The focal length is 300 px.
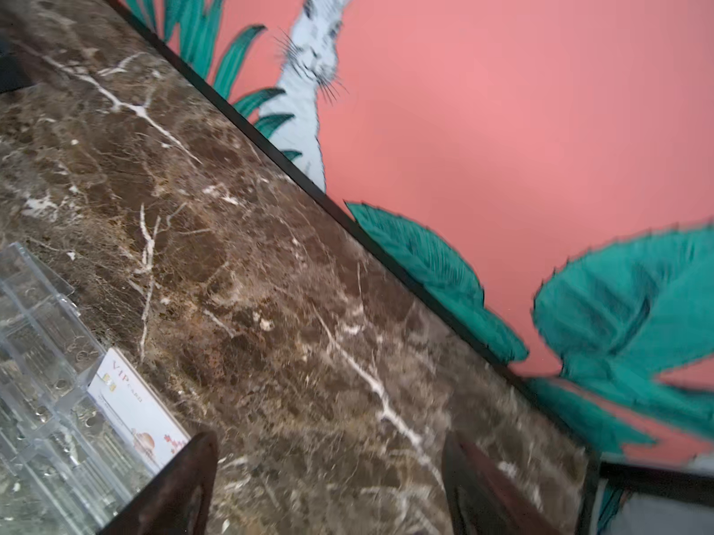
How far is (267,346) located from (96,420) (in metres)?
0.163

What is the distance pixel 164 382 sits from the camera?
274 mm

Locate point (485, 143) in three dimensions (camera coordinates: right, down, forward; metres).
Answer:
(0.122, -0.111, 0.308)

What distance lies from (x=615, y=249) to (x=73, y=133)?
58.7 centimetres

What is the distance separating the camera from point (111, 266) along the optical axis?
292 mm

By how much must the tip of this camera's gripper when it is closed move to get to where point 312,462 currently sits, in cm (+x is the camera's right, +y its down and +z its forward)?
(-3.7, 13.6, 21.0)

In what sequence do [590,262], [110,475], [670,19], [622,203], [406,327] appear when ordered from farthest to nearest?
[406,327] → [590,262] → [622,203] → [110,475] → [670,19]

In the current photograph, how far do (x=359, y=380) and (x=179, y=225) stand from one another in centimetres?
27.3

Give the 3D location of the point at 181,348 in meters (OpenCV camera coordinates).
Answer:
(-0.182, 0.079, 0.290)

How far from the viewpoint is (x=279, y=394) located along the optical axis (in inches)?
12.33

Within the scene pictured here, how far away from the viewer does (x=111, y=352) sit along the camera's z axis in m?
0.181

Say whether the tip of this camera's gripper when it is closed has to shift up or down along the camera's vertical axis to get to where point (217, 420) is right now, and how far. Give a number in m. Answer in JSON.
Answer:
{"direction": "down", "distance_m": 0.089}

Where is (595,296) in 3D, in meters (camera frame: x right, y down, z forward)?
(0.249, 0.029, 0.343)

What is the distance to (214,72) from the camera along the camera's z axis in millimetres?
432

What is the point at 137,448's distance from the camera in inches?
7.75

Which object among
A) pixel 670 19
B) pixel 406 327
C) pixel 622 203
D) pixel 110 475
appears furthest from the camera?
pixel 406 327

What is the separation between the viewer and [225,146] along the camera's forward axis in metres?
0.399

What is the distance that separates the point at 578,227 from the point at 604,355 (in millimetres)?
171

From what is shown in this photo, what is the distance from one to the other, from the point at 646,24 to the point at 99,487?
0.514m

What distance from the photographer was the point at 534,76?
10.20 inches

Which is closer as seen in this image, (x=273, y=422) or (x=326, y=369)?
(x=273, y=422)

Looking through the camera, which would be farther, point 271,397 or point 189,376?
point 271,397

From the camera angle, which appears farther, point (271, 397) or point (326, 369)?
point (326, 369)

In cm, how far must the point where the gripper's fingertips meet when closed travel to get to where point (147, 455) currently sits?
18.7

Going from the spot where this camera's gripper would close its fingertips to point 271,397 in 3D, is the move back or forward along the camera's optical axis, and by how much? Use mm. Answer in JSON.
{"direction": "forward", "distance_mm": 217}

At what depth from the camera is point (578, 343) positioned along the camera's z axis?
391 millimetres

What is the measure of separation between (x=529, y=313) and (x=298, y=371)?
29.6 centimetres
